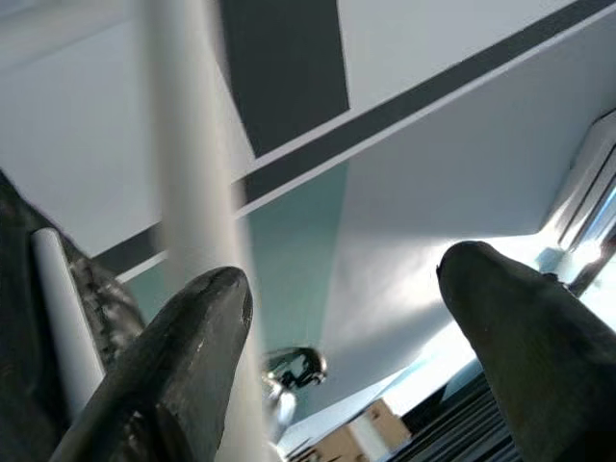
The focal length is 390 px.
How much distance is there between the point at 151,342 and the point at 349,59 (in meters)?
0.742

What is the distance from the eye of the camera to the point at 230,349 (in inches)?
3.30

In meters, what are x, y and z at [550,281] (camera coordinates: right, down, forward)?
(0.045, 0.009, 0.074)

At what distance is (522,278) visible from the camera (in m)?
0.075

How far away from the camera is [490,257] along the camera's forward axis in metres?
0.087

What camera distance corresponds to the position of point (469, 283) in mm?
91

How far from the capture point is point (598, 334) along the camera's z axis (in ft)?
0.198

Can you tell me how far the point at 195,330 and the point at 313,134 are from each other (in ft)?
2.500

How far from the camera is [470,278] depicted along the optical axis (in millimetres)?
91

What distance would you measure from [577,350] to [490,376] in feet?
0.081

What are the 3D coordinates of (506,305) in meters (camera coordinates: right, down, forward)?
(0.038, 0.014, 0.076)

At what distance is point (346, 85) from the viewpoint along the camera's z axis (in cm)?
75.5

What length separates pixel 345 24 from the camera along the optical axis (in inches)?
26.20

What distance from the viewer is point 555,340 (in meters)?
0.063

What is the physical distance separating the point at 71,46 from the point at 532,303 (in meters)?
0.601

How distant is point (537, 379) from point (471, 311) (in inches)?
0.98

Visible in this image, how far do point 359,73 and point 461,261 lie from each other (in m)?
0.728

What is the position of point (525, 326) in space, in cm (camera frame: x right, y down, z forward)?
(3.8, 1.7, 7.0)
